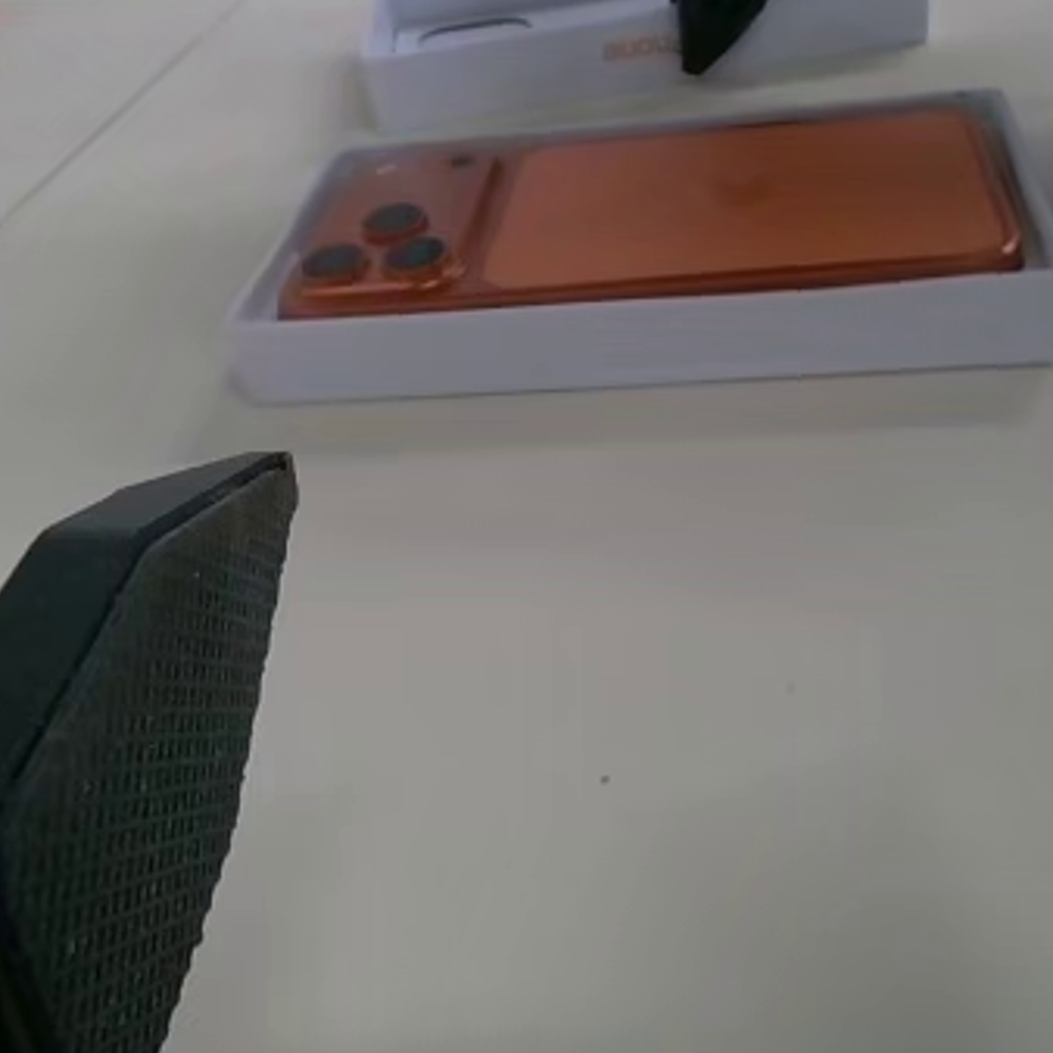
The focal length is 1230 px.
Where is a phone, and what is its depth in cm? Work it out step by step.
Pixel: (886, 194)
Endpoints: (304, 240), (1010, 187)
Span in the image = √((1010 − 304)² + (240 − 187)²) = 708 px
Real span ≈ 16.2 cm
Depth = focal length × real span / span in the image = 1230 × 16.2 / 708 = 28.1 cm
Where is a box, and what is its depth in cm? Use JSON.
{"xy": [581, 29], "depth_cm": 38.2}
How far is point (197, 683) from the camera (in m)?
0.081
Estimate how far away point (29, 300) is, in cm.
33.2
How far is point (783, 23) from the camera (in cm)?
38.7
